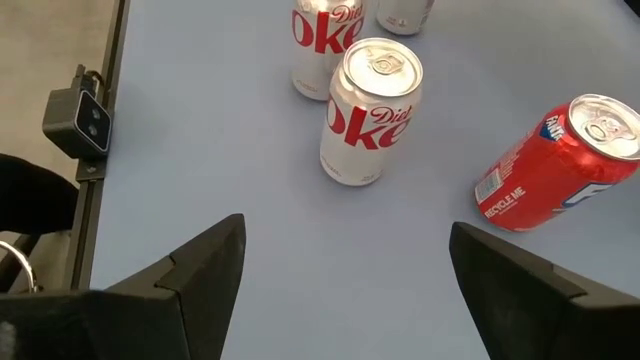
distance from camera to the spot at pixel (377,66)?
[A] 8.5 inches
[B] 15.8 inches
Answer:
A
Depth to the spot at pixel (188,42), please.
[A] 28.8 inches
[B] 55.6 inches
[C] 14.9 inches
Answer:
C
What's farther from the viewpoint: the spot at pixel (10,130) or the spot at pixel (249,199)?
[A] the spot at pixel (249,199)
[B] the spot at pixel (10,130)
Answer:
B
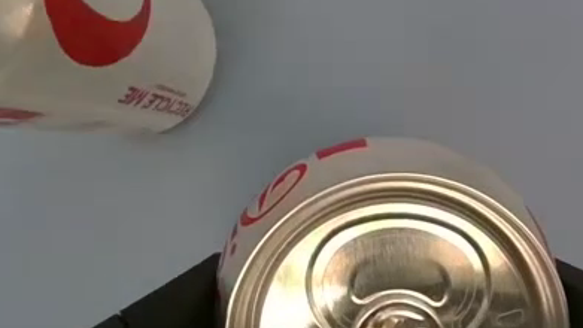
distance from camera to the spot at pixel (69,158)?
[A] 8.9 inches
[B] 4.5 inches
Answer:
A
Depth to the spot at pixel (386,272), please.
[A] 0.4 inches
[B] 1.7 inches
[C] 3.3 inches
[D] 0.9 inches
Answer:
C
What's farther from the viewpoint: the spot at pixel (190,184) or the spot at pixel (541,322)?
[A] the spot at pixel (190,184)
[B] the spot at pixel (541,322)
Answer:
A
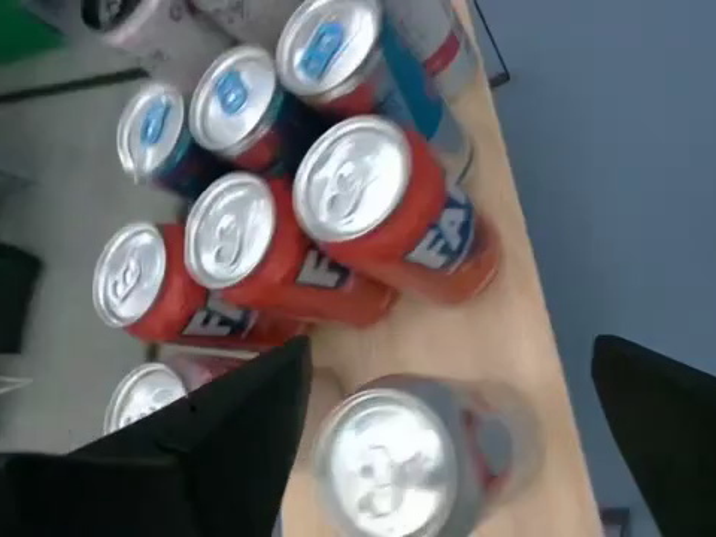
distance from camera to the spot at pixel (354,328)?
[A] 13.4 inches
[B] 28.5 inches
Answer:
A
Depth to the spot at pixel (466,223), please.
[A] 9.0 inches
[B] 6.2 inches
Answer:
A
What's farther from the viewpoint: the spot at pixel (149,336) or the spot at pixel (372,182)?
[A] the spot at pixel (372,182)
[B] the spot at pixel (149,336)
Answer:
B
